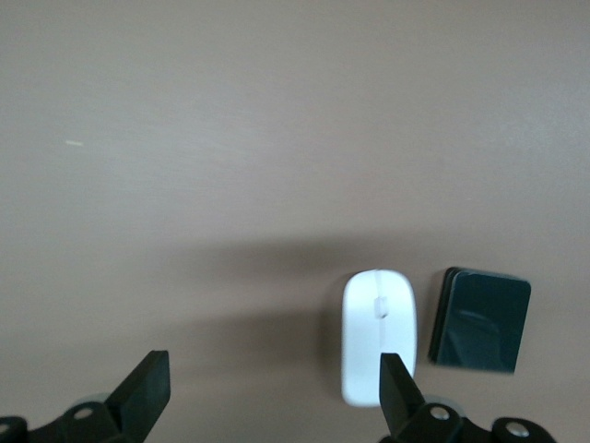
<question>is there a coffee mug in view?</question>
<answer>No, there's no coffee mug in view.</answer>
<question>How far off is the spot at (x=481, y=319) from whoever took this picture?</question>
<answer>29.6 centimetres.</answer>
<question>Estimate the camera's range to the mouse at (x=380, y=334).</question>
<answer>28.6 centimetres.</answer>
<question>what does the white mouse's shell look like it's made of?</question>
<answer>It looks like smooth white plastic.</answer>
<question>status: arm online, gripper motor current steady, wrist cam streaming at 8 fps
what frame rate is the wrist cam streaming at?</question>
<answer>8 fps</answer>
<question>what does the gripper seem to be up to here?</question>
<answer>It seems to be hovering open over a tabletop, maybe about to pick something up.</answer>
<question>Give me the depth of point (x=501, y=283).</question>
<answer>29.5 centimetres.</answer>
